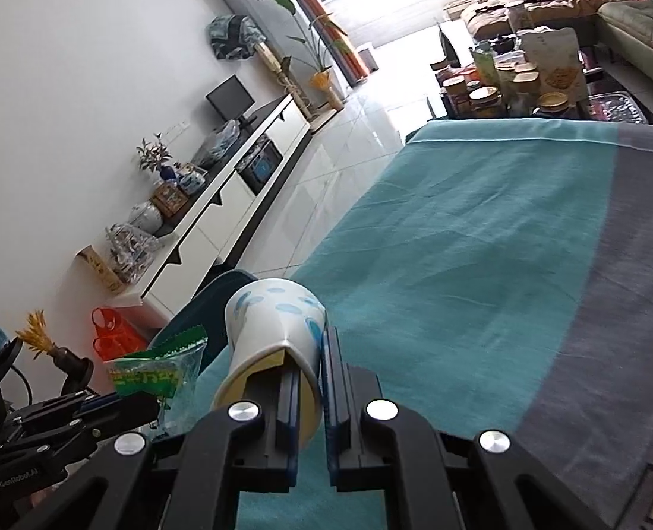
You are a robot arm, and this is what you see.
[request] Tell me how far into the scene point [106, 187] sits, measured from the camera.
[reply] ~5.5 ft
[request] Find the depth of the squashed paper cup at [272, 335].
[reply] ~0.4 ft
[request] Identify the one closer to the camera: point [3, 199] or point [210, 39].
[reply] point [3, 199]
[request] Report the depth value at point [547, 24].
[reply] ~4.7 ft
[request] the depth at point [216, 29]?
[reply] ~7.9 ft
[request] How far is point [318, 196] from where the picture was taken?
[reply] ~6.6 ft
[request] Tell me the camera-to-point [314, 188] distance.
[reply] ~7.0 ft
